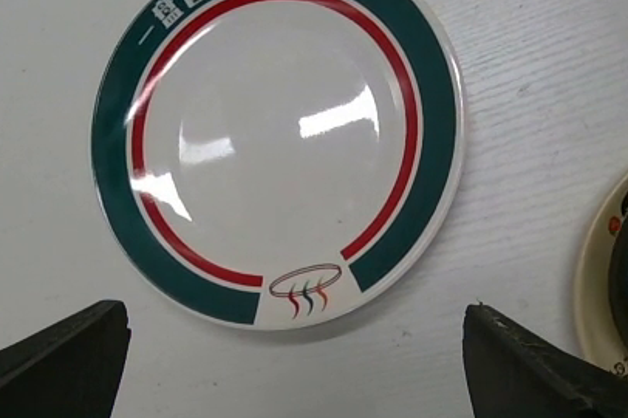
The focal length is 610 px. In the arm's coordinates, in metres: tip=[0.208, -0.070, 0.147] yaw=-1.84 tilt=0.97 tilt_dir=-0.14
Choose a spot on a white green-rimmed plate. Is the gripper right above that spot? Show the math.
White green-rimmed plate: pixel (279, 123)
Going straight down, the gripper lands at: (355, 306)
Offset right in the image ≈ -0.038 m
Offset up in the image ≈ 0.087 m
Image right, in the arm's axes = (cos(yaw), sin(yaw)) = (cos(-1.84), sin(-1.84)) = (-0.266, -0.964)
Image up, in the arm's axes = (-sin(yaw), cos(yaw)) = (0.964, -0.266)
Move = offset right · image right + offset up · image up = -0.038 · (-0.266, -0.964) + 0.087 · (0.964, -0.266) = (0.094, 0.013) m
Target = tip + move = (0.208, -0.070) + (0.094, 0.013) = (0.302, -0.057) m
Distance to move = √(0.094² + 0.013²) = 0.095 m
Lined up (within 0.02 m)? 0.095 ≥ 0.02, so no
